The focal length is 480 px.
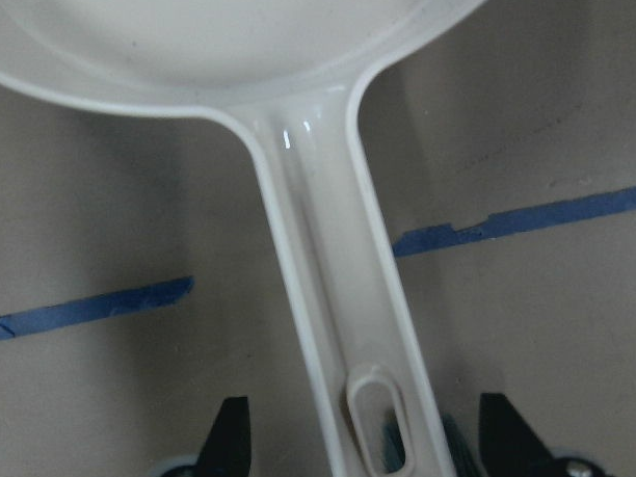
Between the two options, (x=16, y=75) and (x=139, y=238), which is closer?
(x=16, y=75)

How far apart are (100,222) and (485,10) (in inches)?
6.91

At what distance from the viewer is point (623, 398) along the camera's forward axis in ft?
0.72

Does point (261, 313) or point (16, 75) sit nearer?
point (16, 75)

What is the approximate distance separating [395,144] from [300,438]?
13.4cm

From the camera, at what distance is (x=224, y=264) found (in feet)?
0.66

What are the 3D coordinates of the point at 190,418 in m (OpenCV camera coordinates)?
(-0.056, 0.079, 0.211)

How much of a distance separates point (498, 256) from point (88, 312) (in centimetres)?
17.5

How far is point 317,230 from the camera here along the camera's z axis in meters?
0.13

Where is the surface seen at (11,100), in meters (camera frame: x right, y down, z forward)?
(-0.119, -0.054, 0.189)

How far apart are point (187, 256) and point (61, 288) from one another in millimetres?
54

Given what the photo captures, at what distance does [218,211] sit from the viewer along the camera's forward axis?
19.8 centimetres

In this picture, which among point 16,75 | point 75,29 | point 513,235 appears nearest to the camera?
point 16,75

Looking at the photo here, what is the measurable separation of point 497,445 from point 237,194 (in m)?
0.13

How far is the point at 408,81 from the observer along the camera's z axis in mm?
193

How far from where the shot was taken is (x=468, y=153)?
0.650 ft

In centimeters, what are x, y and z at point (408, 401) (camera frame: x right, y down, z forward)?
(2.5, 4.4, 13.0)

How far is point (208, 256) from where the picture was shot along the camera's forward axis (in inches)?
7.89

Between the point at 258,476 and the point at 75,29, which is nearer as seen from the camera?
the point at 75,29

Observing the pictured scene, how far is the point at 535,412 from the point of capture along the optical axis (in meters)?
0.22

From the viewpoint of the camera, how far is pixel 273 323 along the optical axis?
206mm

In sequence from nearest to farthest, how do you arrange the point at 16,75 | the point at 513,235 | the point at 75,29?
1. the point at 16,75
2. the point at 75,29
3. the point at 513,235

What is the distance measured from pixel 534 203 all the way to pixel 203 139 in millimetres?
140
